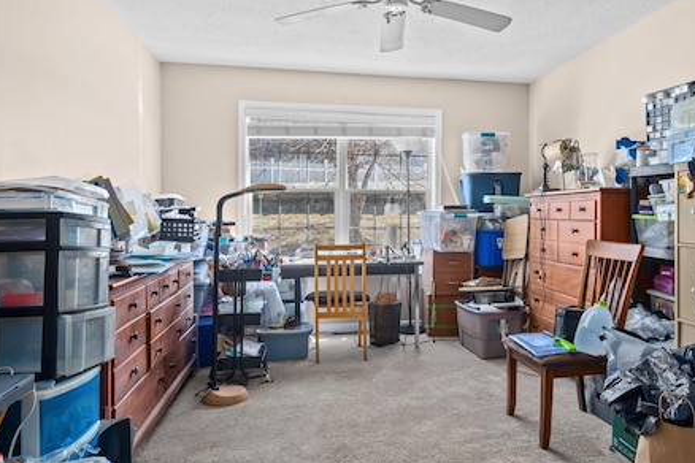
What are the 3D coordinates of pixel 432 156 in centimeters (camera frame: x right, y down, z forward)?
(86, -77, 500)

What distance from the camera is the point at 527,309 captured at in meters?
3.89

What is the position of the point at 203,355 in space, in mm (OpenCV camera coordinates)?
(-1014, 883, 3830)

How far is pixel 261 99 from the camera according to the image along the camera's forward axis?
469 centimetres

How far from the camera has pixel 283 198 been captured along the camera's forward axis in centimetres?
495

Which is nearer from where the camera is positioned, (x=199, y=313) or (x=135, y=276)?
(x=135, y=276)

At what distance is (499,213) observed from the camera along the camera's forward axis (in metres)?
4.32

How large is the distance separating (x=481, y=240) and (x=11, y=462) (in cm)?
359

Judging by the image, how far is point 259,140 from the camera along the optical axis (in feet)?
16.0

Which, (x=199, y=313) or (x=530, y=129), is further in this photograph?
(x=530, y=129)

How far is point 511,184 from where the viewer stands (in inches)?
178

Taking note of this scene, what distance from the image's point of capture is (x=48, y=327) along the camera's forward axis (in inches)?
68.6

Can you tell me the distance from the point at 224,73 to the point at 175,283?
2.26 meters

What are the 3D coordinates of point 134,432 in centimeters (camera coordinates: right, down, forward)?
(-94, 89, 244)

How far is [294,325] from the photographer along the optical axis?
401 cm

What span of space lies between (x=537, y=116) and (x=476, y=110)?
60 cm

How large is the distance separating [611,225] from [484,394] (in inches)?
51.2

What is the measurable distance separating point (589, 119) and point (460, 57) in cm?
118

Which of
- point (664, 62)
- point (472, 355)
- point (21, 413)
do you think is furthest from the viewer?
point (472, 355)

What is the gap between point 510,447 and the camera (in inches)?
92.7

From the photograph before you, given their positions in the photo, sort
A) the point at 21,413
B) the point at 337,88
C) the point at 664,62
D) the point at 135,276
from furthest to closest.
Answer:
the point at 337,88 > the point at 664,62 > the point at 135,276 > the point at 21,413

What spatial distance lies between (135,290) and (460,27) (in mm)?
2632

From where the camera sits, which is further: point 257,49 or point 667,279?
point 257,49
